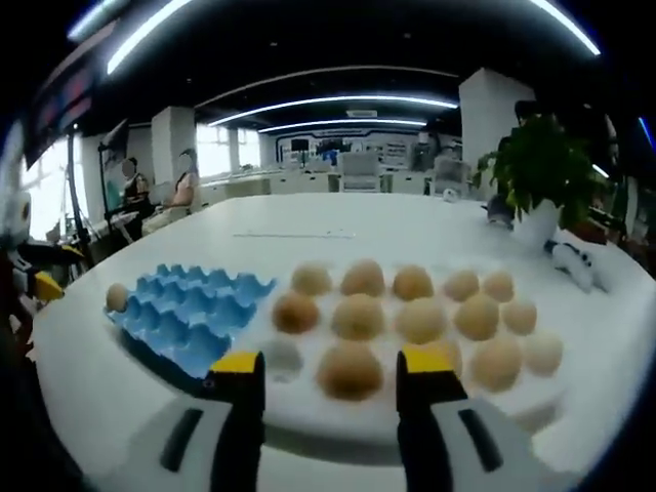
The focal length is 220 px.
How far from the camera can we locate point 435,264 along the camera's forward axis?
31.3 centimetres

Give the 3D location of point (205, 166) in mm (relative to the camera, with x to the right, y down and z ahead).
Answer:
(-3135, -2188, 4416)

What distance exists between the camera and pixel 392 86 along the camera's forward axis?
3357mm

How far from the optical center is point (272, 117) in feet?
17.38

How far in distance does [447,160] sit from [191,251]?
8.796 ft

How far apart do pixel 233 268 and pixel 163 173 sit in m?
4.40

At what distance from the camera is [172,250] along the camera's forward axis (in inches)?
16.67

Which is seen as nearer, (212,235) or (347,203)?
(212,235)

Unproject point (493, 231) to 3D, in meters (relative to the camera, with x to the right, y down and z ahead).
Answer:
(0.442, -0.062, 0.460)

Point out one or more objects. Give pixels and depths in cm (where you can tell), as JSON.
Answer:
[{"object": "lone egg", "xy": [117, 297]}, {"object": "blue egg tray", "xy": [190, 308], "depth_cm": 20.0}, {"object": "white tray", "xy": [519, 398]}, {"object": "potted plant", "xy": [538, 169]}]

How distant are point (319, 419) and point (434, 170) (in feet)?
8.91

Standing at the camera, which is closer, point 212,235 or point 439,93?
point 212,235

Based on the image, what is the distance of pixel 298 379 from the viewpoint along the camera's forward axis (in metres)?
0.12

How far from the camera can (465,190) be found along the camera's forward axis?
2233mm

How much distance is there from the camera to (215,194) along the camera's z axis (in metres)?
2.89

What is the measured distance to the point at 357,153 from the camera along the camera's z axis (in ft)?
7.43

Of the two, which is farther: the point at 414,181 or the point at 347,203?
the point at 414,181

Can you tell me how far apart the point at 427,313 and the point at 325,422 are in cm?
11.1
